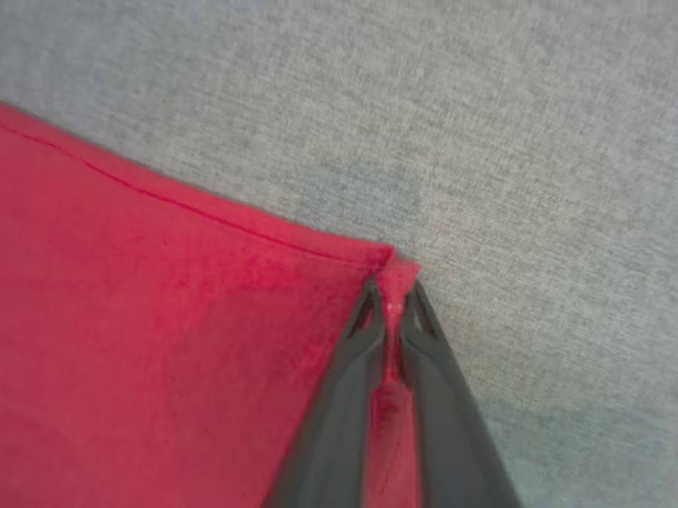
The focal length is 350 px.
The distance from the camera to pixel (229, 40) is 10 cm.
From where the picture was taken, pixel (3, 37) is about 10 cm away.
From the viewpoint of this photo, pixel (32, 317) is 11 cm away.
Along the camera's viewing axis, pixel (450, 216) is 9 cm out.
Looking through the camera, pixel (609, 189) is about 9 cm away.
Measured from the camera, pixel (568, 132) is 9 cm away.
